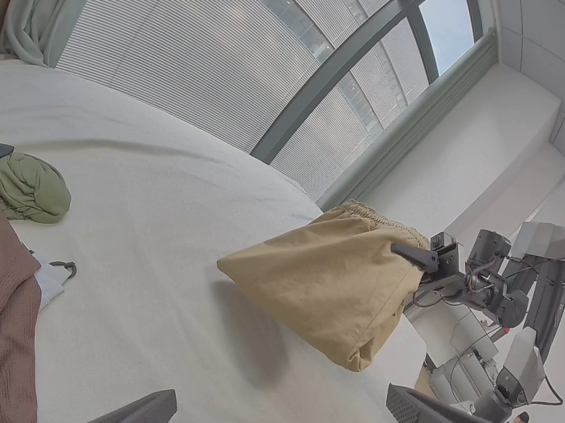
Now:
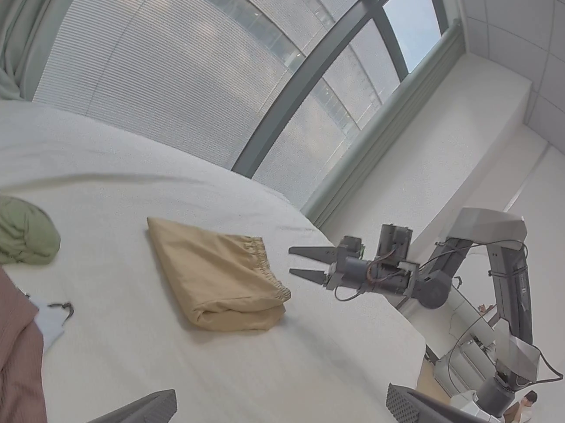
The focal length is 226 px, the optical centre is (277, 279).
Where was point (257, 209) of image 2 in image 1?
[272, 196]
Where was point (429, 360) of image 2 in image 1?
[427, 368]
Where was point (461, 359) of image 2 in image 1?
[458, 371]
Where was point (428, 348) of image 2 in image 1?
[428, 355]
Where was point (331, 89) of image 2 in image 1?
[358, 85]
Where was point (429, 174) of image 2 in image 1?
[448, 181]
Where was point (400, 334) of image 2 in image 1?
[403, 336]
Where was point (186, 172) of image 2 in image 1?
[204, 151]
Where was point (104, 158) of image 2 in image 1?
[123, 128]
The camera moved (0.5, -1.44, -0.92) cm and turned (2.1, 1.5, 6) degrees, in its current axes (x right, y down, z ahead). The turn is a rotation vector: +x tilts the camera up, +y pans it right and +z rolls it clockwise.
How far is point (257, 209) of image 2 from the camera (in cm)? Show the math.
Match in image 1: (272, 196)
Lens distortion: small
With the camera's turn undone = (272, 196) rotated by (-2.1, -1.5, -6) degrees = (258, 206)
Shift in y = 206 - 209 = -3 px, too small to triangulate
Depth by eye ≈ 96.2 cm
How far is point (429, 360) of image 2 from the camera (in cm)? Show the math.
Match in image 1: (427, 368)
Lens distortion: too large to triangulate
Depth by eye ≈ 221.3 cm
